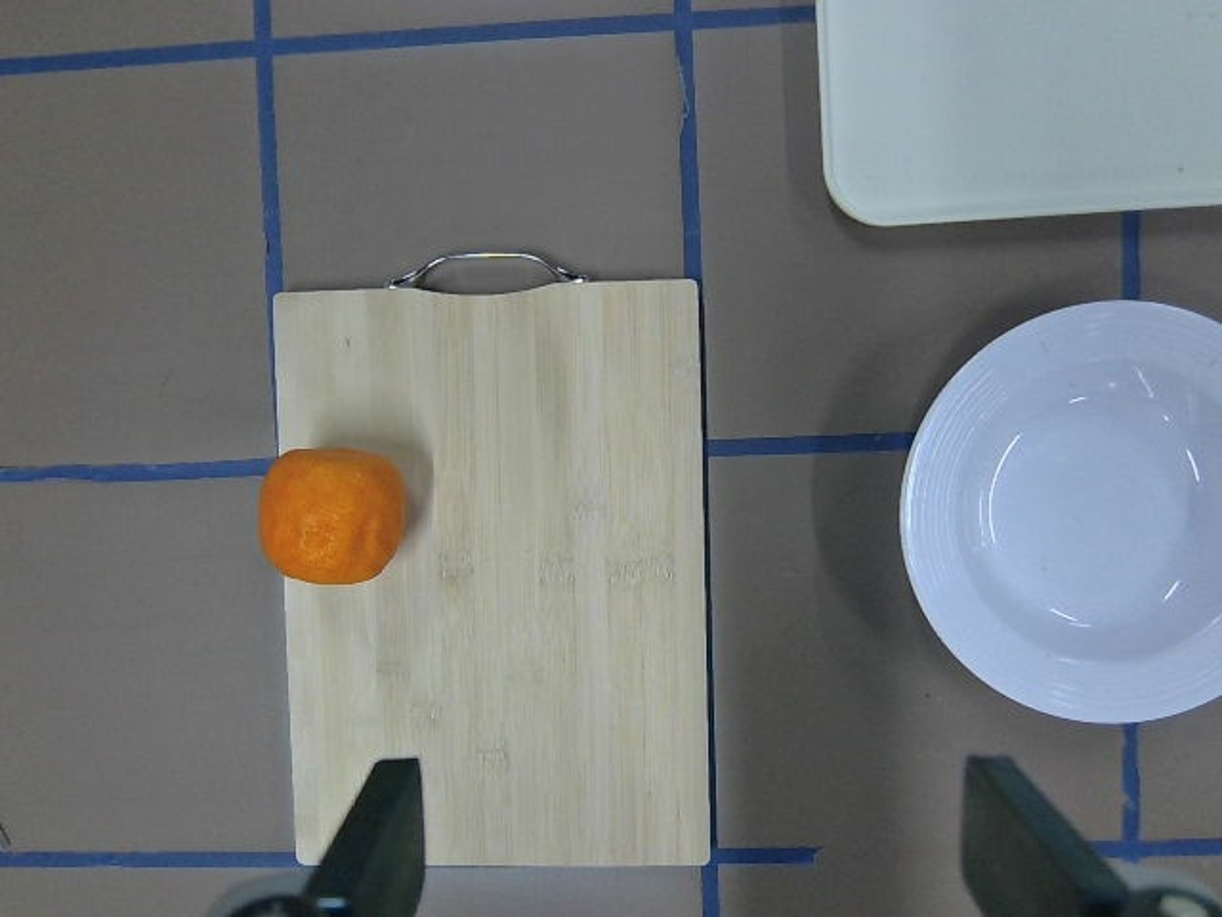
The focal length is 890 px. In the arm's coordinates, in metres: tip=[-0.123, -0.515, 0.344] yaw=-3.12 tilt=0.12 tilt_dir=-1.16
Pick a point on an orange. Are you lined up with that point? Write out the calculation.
Orange: at (333, 505)
Spot straight below the gripper: (670, 558)
Offset right in the image ≈ -0.167 m
Offset up in the image ≈ 0.038 m
Image right, in the arm's axes = (cos(yaw), sin(yaw)) = (cos(-3.12), sin(-3.12)) = (-1.000, -0.022)
Image up, in the arm's axes = (-sin(yaw), cos(yaw)) = (0.022, -1.000)
Move = offset right × image right + offset up × image up = -0.167 × (-1.000, -0.022) + 0.038 × (0.022, -1.000) = (0.168, -0.034) m
New position = tip + move = (-0.123, -0.515) + (0.168, -0.034) = (0.045, -0.549) m
Length of the move = √(0.168² + (-0.034)²) = 0.171 m
Lined up (within 0.02 m)? 0.171 ≥ 0.02, so no
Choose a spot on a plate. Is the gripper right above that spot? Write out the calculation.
Plate: at (1062, 497)
Spot straight below the gripper: (670, 558)
Offset right in the image ≈ 0.219 m
Offset up in the image ≈ 0.030 m
Image right, in the arm's axes = (cos(yaw), sin(yaw)) = (cos(-3.12), sin(-3.12)) = (-1.000, -0.022)
Image up, in the arm's axes = (-sin(yaw), cos(yaw)) = (0.022, -1.000)
Move = offset right × image right + offset up × image up = 0.219 × (-1.000, -0.022) + 0.030 × (0.022, -1.000) = (-0.218, -0.035) m
New position = tip + move = (-0.123, -0.515) + (-0.218, -0.035) = (-0.341, -0.550) m
Length of the move = √((-0.218)² + (-0.035)²) = 0.221 m
Lined up (within 0.02 m)? 0.221 ≥ 0.02, so no
